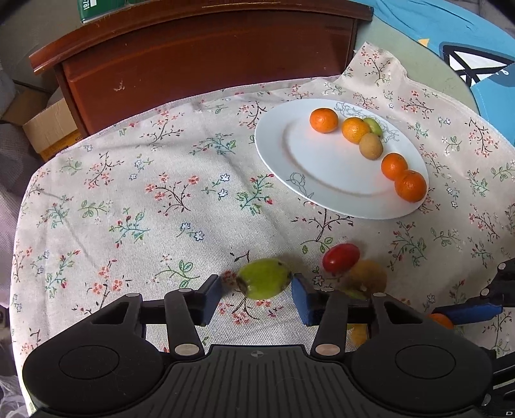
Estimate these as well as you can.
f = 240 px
Input: Does the green fruit near [265, 277] fit in 0.55 inches of space side to side?
Output: no
Input: What's the distance to the white plate near [326, 168] from the camera position?
Output: about 9.1 inches
